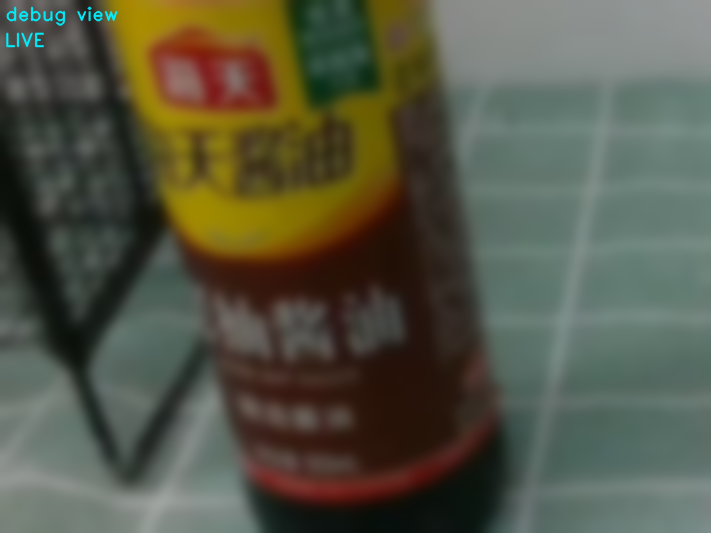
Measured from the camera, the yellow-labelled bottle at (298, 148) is 27.7 cm away.
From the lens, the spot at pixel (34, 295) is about 38.4 cm away.
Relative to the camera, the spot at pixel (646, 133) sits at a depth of 53.6 cm.
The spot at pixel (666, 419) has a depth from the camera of 39.2 cm.
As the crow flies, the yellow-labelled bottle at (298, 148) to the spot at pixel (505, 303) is 18.8 cm.
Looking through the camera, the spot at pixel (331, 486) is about 33.2 cm away.
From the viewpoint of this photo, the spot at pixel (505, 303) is 45.5 cm away.
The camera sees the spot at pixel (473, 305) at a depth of 33.2 cm.
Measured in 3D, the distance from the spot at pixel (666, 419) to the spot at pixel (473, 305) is 8.7 cm.
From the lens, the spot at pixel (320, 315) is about 30.2 cm away.
